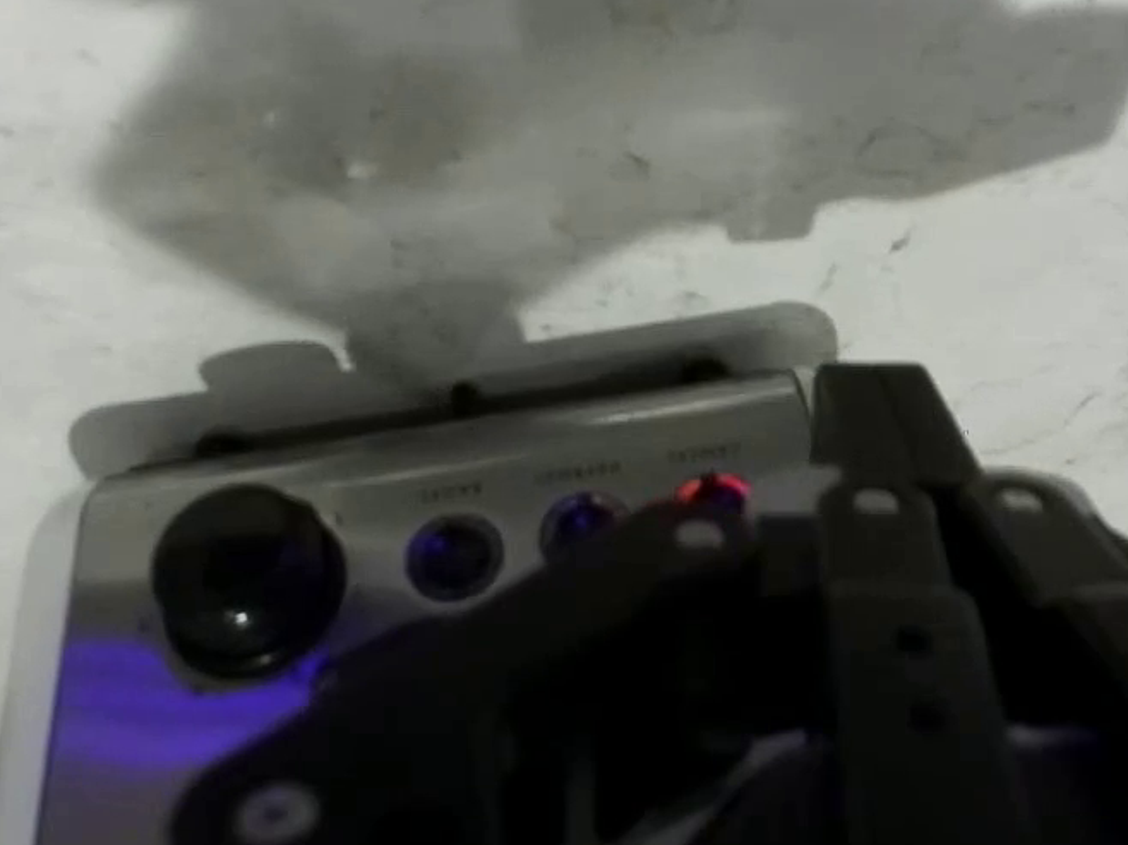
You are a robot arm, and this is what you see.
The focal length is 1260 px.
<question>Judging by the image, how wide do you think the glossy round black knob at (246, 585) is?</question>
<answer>29 mm.</answer>
